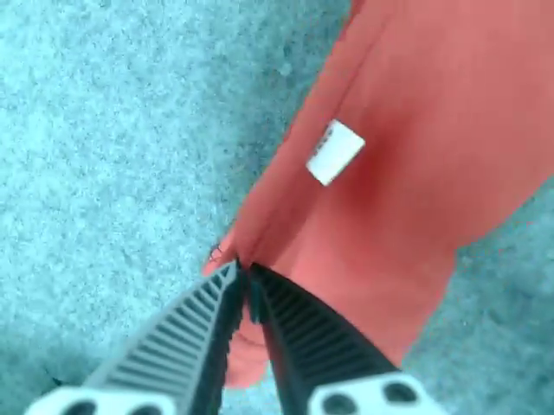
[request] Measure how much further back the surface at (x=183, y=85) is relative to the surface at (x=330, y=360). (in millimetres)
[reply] 107 mm
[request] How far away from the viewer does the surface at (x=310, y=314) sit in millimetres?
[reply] 105 mm
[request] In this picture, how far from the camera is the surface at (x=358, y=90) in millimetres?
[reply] 160 mm
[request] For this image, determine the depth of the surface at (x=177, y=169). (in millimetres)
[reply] 203 mm
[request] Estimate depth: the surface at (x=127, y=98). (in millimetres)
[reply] 199 mm
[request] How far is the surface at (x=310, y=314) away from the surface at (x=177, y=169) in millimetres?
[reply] 124 mm
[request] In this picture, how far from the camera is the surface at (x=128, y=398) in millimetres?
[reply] 72 mm
